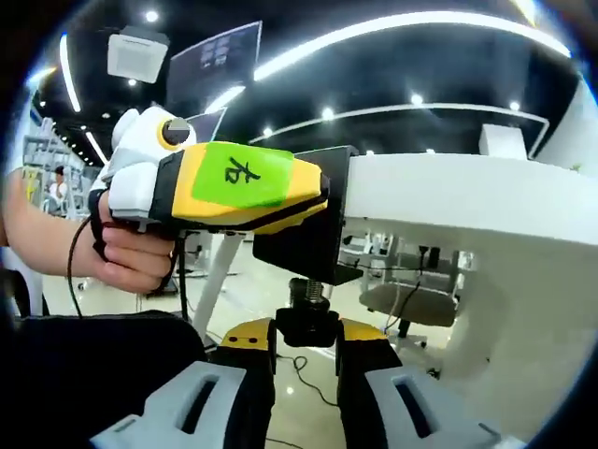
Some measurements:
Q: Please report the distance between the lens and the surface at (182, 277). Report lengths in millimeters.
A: 788mm
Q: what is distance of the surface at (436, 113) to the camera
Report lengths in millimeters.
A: 2350mm
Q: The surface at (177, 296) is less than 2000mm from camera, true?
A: Yes
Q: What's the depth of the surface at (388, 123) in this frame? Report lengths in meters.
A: 3.016m
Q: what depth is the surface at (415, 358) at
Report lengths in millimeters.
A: 829mm
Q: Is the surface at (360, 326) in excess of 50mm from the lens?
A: Yes
